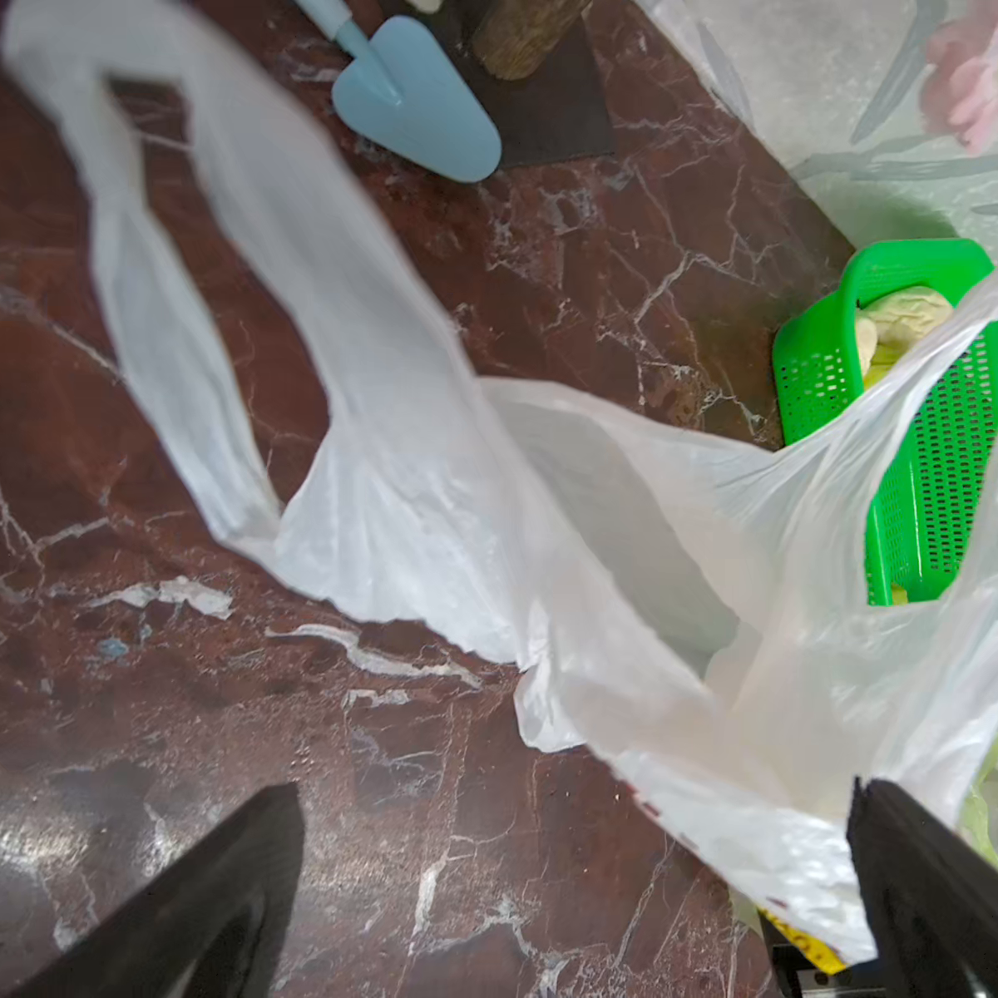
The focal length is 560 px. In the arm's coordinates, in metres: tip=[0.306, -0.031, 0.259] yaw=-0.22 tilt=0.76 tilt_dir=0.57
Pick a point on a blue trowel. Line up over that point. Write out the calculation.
Blue trowel: at (405, 101)
Going straight down, the gripper lands at: (320, 614)
Gap right in the image ≈ 0.040 m
Gap up in the image ≈ 0.272 m
Image right, in the arm's axes = (cos(yaw), sin(yaw)) = (cos(-0.22), sin(-0.22)) = (0.976, -0.218)
Image up, in the arm's axes = (-sin(yaw), cos(yaw)) = (0.218, 0.976)
Move = gap right · image right + gap up · image up = 0.040 · (0.976, -0.218) + 0.272 · (0.218, 0.976) = (0.098, 0.257) m
Target = tip + move = (0.306, -0.031) + (0.098, 0.257) = (0.404, 0.226) m
Length of the move = √(0.098² + 0.257²) = 0.275 m
Lined up before the move (within 0.02 m)? 0.275 ≥ 0.02, so no
